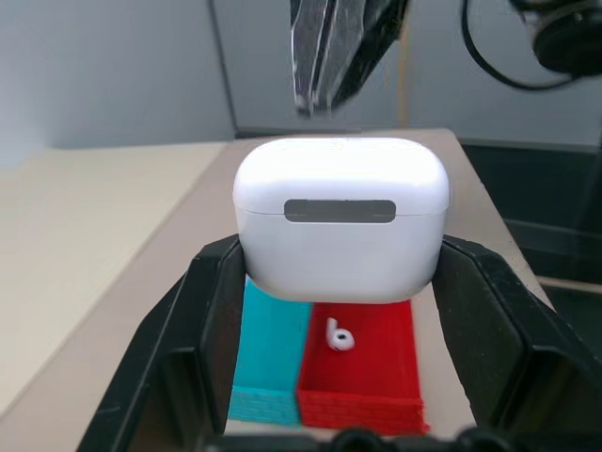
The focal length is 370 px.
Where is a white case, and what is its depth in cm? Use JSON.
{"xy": [341, 216], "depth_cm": 8.2}
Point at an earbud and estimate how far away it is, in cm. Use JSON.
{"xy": [340, 339], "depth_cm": 25.6}
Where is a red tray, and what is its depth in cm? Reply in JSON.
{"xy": [333, 402], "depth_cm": 20.2}
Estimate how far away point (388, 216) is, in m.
0.081
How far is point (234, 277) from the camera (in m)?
0.089
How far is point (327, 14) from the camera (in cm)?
9.8
